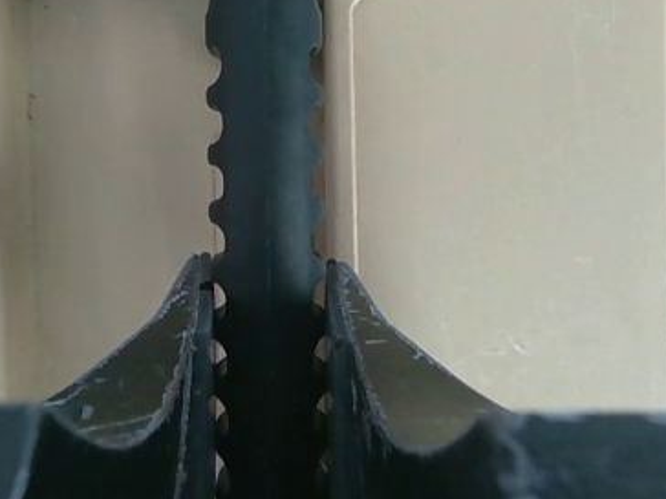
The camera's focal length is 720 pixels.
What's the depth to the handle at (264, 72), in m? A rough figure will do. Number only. 0.12
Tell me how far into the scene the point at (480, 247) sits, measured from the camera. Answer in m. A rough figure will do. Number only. 0.16
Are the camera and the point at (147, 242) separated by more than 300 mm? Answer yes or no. No.
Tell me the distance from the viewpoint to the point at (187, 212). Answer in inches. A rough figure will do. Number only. 6
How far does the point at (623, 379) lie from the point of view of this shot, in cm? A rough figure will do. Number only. 16
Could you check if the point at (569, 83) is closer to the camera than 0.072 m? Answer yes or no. No.
